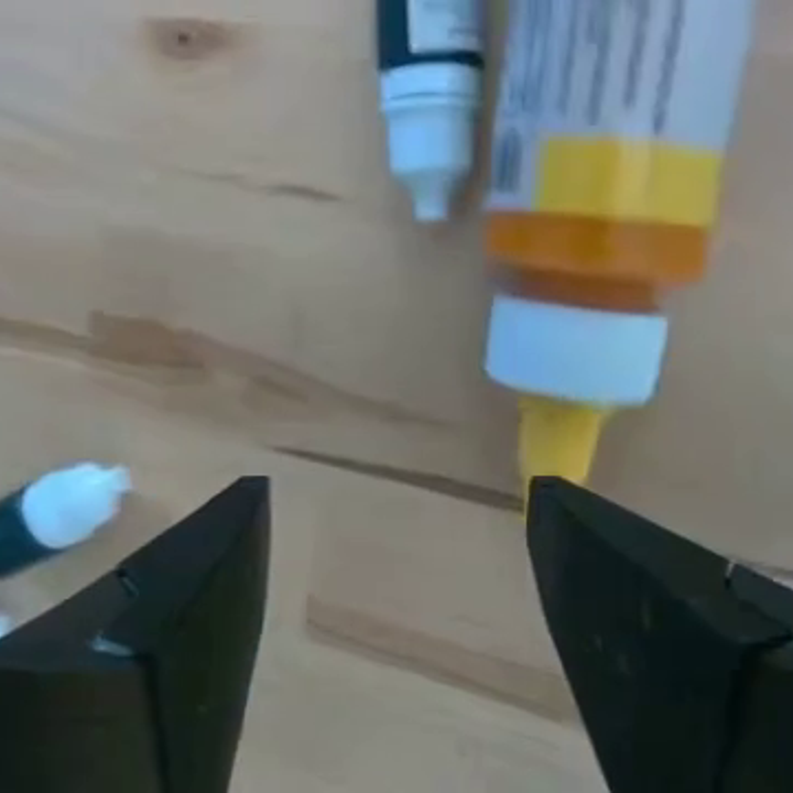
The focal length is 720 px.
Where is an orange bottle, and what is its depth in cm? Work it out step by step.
Position in the image: (622, 73)
Edge pixels: (487, 217), (707, 250)
Size in pixels = √((707 − 487)² + (250 − 217)²) = 222 px
True size ≈ 3.2 cm
Depth = focal length × true size ÷ size in pixels = 720 × 3.2 ÷ 222 = 10.4 cm
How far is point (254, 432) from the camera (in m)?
0.164
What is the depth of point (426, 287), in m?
0.144
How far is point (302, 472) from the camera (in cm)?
16.2
